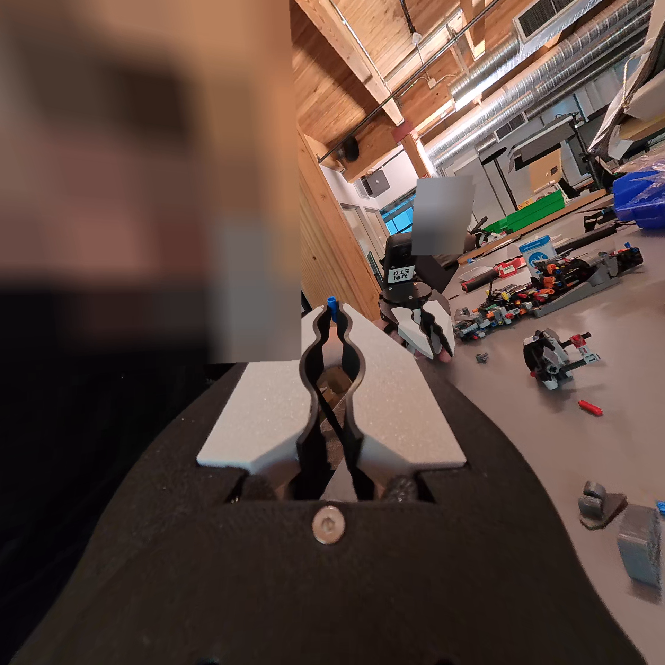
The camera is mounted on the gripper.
Question: What depth would a depth sensor at the camera report for point x=570, y=73?
Options: 308.5 centimeters | 783.4 centimeters | 491.6 centimeters | 1248.3 centimeters
Answer: 491.6 centimeters

Question: Which is farther from the spot the photo was taken from, point x=388, y=415 or point x=442, y=365?
Options: point x=442, y=365 | point x=388, y=415
Answer: point x=442, y=365

Question: Camera distance of point x=389, y=449?
Options: 6.6 centimeters | 3.3 centimeters
Answer: 6.6 centimeters

